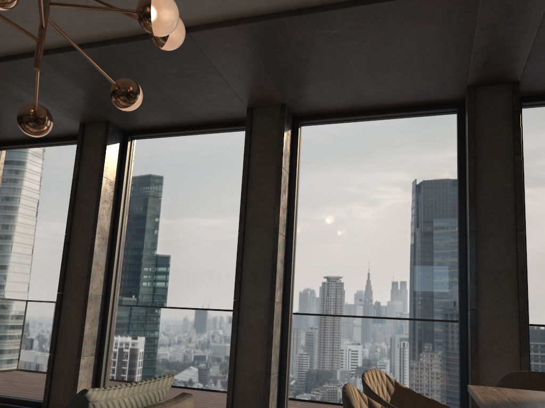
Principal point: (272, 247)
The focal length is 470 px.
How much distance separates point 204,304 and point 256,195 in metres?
1.17

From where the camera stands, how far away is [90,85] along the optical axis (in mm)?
4154

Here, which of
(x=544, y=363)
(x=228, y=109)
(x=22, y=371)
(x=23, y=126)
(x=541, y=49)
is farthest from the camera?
(x=22, y=371)

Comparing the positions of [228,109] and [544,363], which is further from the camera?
[228,109]

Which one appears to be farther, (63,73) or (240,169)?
(240,169)

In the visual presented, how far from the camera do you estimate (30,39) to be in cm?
359

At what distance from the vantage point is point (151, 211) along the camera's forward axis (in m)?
4.88

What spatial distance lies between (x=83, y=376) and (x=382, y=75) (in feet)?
12.6

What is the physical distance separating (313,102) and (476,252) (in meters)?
1.91

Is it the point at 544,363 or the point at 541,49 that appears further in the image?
the point at 544,363

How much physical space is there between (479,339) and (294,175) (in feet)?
6.94

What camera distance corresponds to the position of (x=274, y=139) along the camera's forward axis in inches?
169

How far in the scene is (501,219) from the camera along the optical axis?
3578mm

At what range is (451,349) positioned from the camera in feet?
12.4

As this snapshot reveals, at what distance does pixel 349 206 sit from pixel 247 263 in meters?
1.06

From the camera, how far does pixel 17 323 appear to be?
5168mm

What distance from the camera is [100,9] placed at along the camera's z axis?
2.13 meters

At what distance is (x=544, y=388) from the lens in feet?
8.38

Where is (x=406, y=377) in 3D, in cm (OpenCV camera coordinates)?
(110, 107, 384)

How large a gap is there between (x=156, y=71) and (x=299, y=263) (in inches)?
80.2

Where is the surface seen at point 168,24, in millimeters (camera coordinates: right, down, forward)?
(-466, -1004, 2115)

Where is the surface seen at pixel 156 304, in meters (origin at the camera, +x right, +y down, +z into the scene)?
(-1.15, 0.57, 4.67)

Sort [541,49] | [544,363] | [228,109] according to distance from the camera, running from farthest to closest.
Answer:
[228,109] > [544,363] > [541,49]
